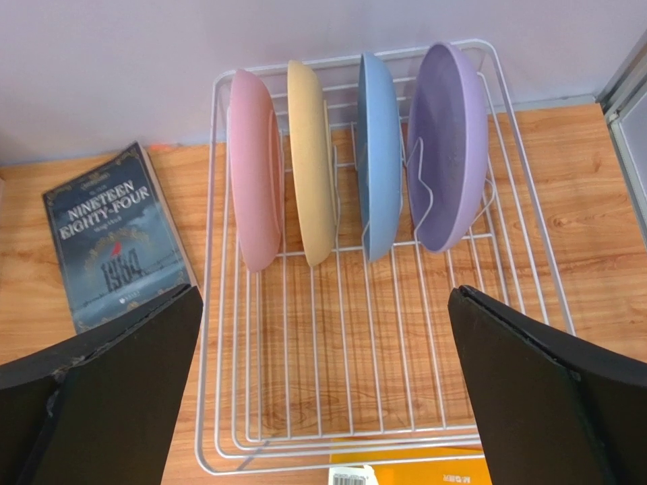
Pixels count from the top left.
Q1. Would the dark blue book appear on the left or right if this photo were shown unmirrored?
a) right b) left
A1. b

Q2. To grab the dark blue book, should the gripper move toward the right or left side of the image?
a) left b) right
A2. a

